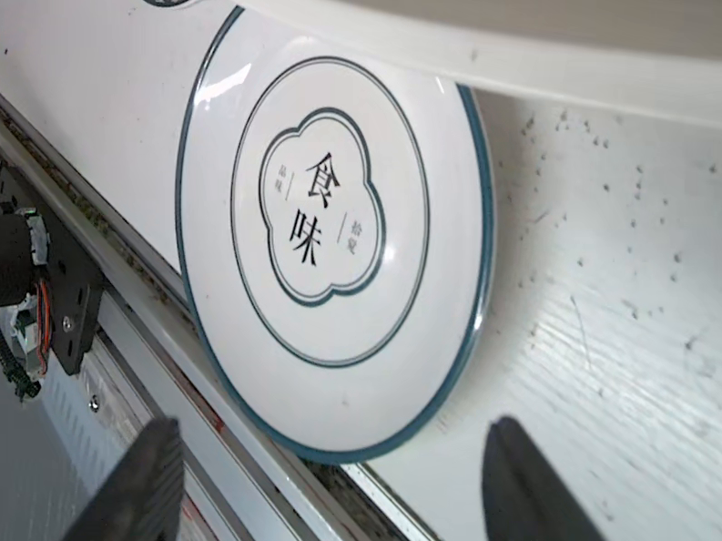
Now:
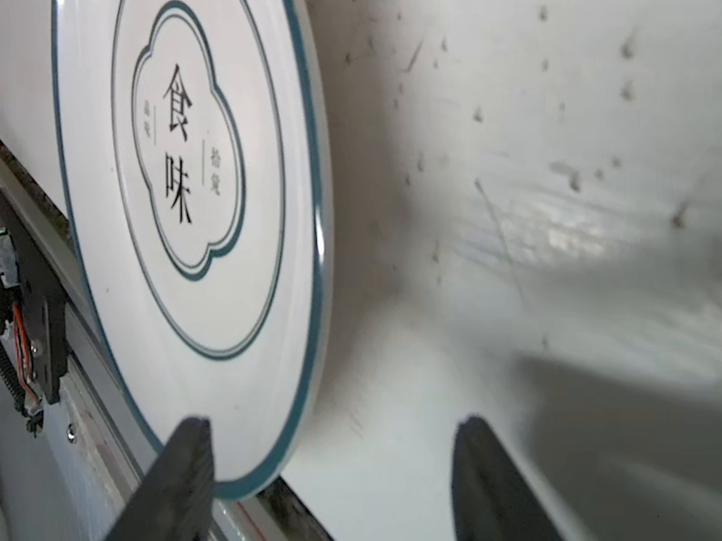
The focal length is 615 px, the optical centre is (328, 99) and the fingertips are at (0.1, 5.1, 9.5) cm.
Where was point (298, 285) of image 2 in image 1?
[442, 336]
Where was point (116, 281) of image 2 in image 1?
[216, 291]
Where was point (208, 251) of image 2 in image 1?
[329, 289]
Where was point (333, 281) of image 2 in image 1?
[479, 341]
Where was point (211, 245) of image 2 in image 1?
[335, 286]
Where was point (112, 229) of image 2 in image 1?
[216, 249]
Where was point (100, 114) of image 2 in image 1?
[223, 158]
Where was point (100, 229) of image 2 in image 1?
[205, 246]
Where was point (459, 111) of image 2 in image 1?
[567, 255]
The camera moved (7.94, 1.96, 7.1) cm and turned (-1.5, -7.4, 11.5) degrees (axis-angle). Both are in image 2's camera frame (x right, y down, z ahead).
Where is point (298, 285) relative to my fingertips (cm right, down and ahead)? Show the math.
Match in image 1: (442, 336)
Lens distortion: small
Corrected for the turn = (442, 336) rotated by (1.5, 7.4, -11.5) degrees = (570, 290)
Shift in x = 570 - 298 = 272 px
Pixels from centre = 570 - 328 = 242 px
Depth = (focal length × move right - pixels from centre × move ahead) / shift = (615 × 7.94 - 242 × 7.1) / 272 = (4883.1 - 1718.2) / 272 = 3164.9 / 272 = 11.6 cm
Right of the camera ≈ -0.6 cm
Down from the camera ≈ 3.3 cm
From the fingertips = (right, down, depth) - fingertips = (-0.6, 3.3, 11.6) - (0.1, 5.1, 9.5) = (-0.7, -1.8, 2.1) cm
Would the fingertips close on that exact spot? no
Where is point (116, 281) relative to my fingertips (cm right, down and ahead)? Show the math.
Match in image 1: (216, 291)
Lens distortion: small
Corrected for the turn = (216, 291) rotated by (1.5, 7.4, -11.5) degrees = (335, 282)
Shift in x = 335 - 116 = 219 px
Pixels from centre = 335 - 328 = 7 px
Depth = (focal length × move right - pixels from centre × move ahead) / shift = (615 × 7.94 - 7 × 7.1) / 219 = (4883.1 - 49.7) / 219 = 4833.4 / 219 = 22.1 cm
Right of the camera ≈ -7.7 cm
Down from the camera ≈ 6.1 cm
From the fingertips = (right, down, depth) - fingertips = (-7.7, 6.1, 22.1) - (0.1, 5.1, 9.5) = (-7.8, 1.0, 12.6) cm
Would the fingertips close on that exact spot? no
